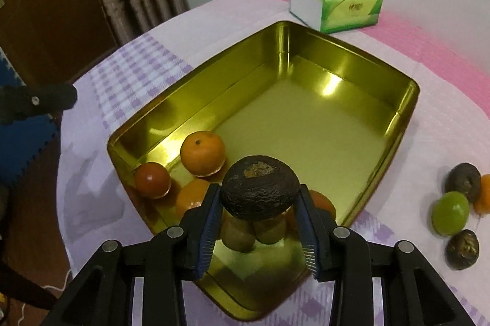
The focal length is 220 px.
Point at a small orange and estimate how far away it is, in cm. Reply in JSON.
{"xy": [202, 152], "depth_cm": 16.8}
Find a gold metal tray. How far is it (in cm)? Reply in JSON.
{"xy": [291, 93], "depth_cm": 23.3}
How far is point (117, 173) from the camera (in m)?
0.136
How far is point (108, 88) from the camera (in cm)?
27.9
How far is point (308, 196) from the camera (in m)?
0.103
